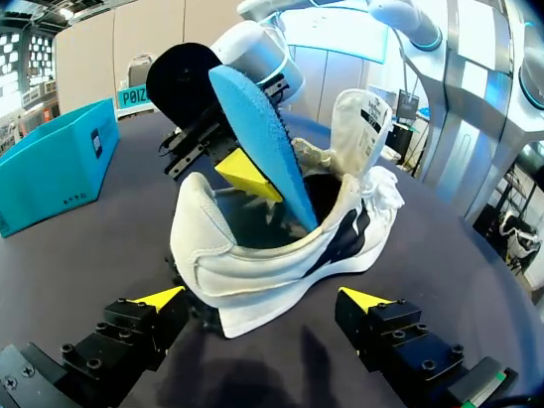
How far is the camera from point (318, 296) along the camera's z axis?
0.609 ft

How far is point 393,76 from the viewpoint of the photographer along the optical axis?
2.129 m

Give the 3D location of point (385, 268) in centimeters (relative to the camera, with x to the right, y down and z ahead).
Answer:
(13.6, 7.5, 21.6)

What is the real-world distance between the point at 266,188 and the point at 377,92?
10.264 feet

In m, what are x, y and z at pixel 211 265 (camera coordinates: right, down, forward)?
(-0.033, 0.034, 0.111)

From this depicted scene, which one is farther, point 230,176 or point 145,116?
point 145,116

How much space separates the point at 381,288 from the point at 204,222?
19.7cm

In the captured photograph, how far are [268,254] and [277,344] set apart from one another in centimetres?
9.2

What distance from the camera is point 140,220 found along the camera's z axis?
24.4 centimetres

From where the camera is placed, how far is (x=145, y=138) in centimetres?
48.8

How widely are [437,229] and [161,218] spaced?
437 millimetres

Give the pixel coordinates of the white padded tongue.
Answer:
[368, 117]

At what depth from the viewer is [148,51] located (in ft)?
4.647

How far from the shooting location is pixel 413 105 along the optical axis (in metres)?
2.004

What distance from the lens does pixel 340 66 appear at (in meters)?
2.110

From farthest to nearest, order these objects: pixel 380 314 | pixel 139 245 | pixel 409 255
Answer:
pixel 409 255 > pixel 139 245 > pixel 380 314

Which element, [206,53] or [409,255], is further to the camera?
[409,255]

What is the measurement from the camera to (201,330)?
148mm
